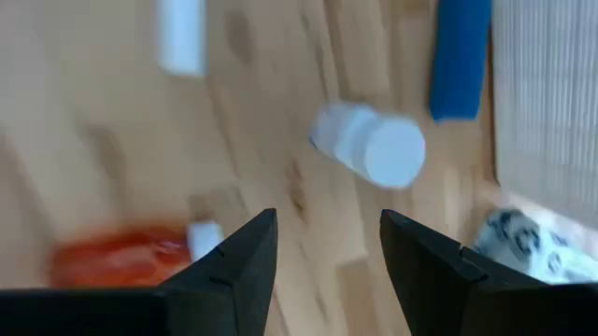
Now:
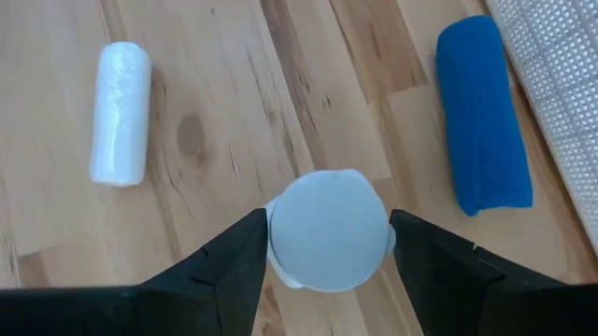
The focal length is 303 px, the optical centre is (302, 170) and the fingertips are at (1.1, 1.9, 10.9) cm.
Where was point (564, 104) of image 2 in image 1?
[515, 49]
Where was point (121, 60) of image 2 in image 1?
out of view
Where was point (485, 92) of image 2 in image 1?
[471, 30]
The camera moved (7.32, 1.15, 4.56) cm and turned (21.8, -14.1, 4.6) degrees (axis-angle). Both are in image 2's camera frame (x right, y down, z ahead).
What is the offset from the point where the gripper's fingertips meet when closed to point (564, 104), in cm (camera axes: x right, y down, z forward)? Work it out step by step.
Same point in image 1: (515, 49)
Lens distortion: small
Corrected for the turn = (515, 49) rotated by (-21.8, 14.1, -4.6) degrees = (614, 136)
Disparity in x = 614 − 564 = 50 px
Pixels from centre = 614 − 302 = 312 px
Depth = (focal length × move right − pixels from centre × move ahead) ÷ disparity = (303 × 7.32 − 312 × 4.56) ÷ 50 = (2217.96 − 1422.72) ÷ 50 = 795.24 ÷ 50 = 15.9 cm
Right of the camera ≈ 14.0 cm
Down from the camera ≈ -3.5 cm
From the fingertips = (right, down, depth) − fingertips = (14.0, -3.5, 15.9) − (1.1, 1.9, 10.9) = (12.9, -5.4, 5.0) cm
Would the fingertips close on that exact spot? no
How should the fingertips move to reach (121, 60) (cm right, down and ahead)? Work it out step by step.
Same point in image 1: out of view, so can't triangulate
Depth ≈ 16.3 cm
Right of the camera ≈ -9.9 cm
Down from the camera ≈ -6.0 cm
From the fingertips = (right, down, depth) − fingertips = (-9.9, -6.0, 16.3) − (1.1, 1.9, 10.9) = (-11.0, -7.9, 5.4) cm
Would the fingertips close on that exact spot? no
